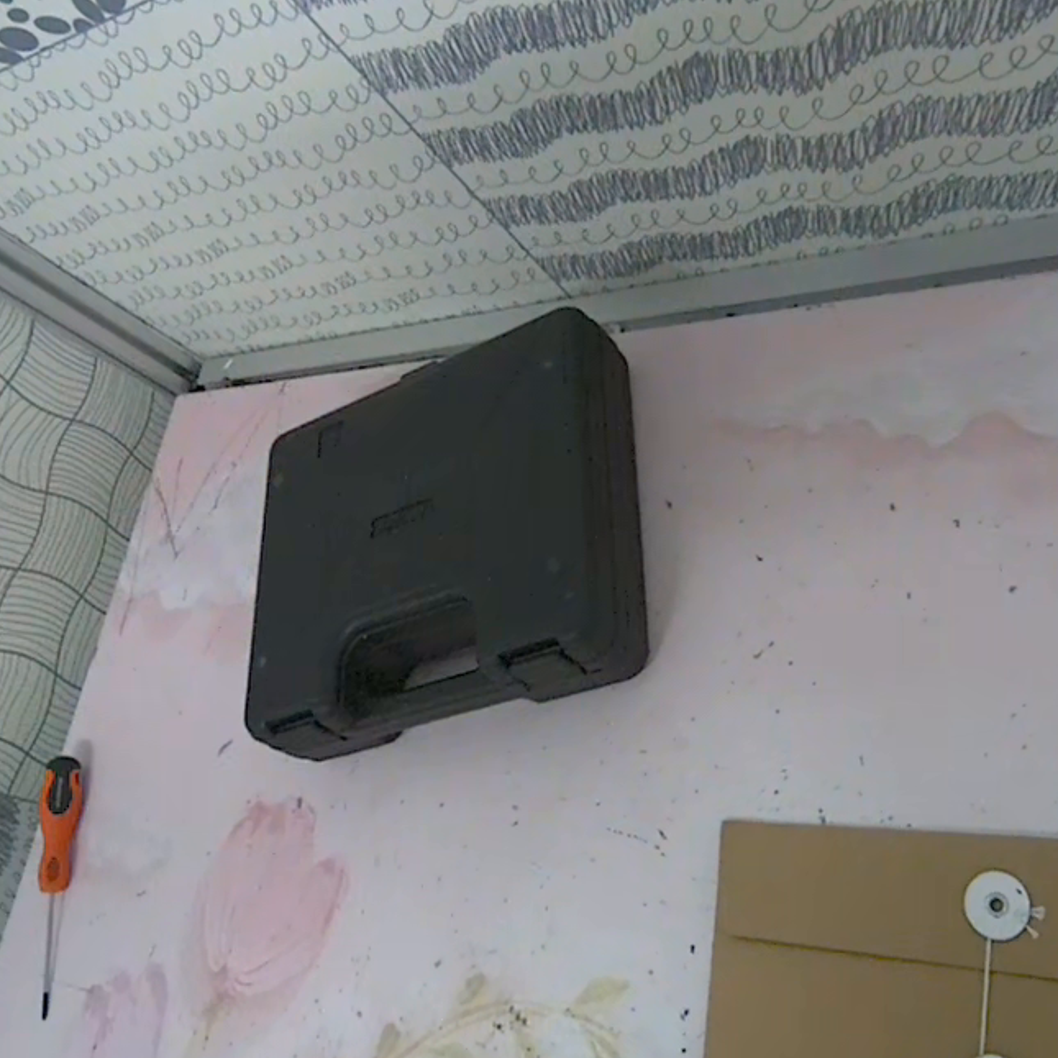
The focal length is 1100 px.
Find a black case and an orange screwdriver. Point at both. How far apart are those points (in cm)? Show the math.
Black case: at (455, 543), depth ~ 57.1 cm
Orange screwdriver: at (61, 804), depth ~ 75.5 cm
Offset in the image plane ~ 33.4 cm
Depth offset = 75.5 - 57.1 = 18.4 cm
Total distance = sqrt(offset in the image plane**2 + depth offset**2) = sqrt(33.4**2 + 18.4**2) = 38.1 cm
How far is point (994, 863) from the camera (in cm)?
43.6
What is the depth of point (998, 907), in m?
0.429
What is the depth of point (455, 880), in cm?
57.4
